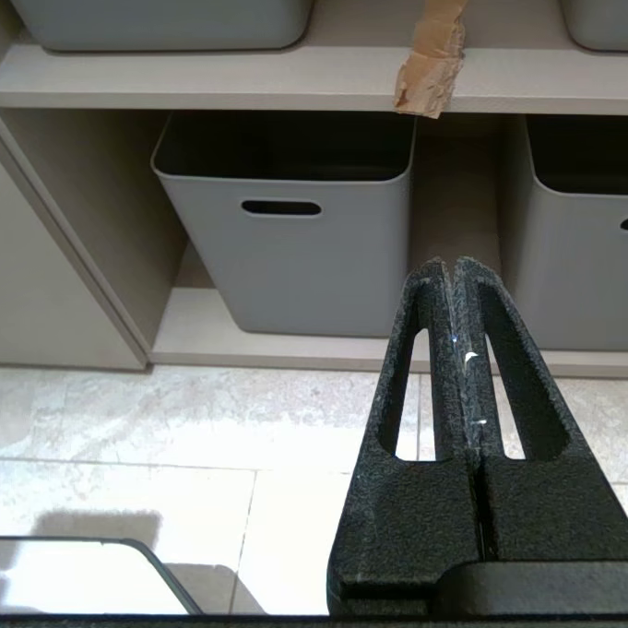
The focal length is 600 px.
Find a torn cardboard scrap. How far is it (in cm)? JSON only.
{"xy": [430, 68], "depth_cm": 47.0}
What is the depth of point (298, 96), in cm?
47.0
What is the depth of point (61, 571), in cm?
43.9
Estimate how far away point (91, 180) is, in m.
0.641
